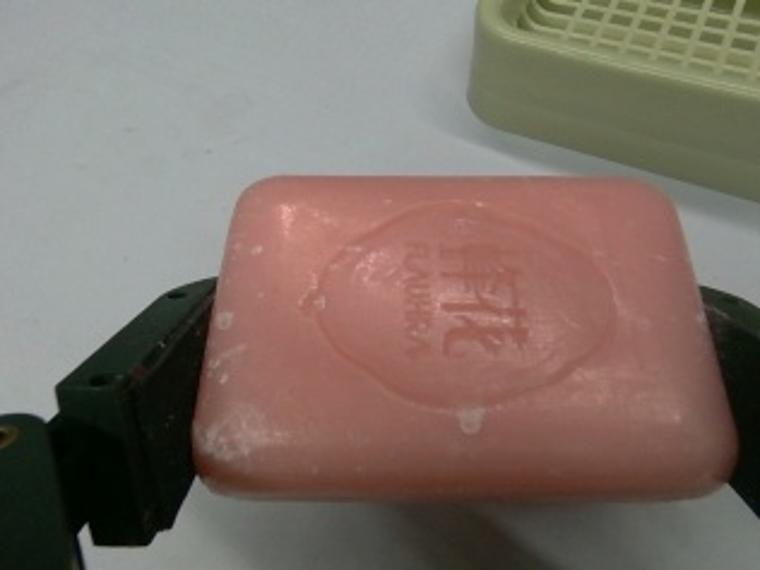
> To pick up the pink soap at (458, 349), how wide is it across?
~4.8 cm
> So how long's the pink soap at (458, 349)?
~7.1 cm
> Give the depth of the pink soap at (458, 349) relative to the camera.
~7.2 cm
